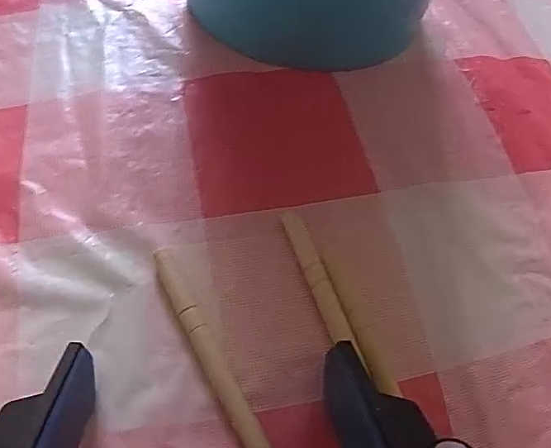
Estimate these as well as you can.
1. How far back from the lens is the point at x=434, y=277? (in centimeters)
About 14.4 centimeters from the camera.
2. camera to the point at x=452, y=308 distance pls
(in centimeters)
It's 14.0 centimeters away.
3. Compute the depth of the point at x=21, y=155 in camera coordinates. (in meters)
Approximately 0.150 meters.
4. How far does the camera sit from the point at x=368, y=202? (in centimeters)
Estimated at 15.5 centimeters.
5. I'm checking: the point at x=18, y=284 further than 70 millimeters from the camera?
yep
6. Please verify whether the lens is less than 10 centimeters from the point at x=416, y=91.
nope
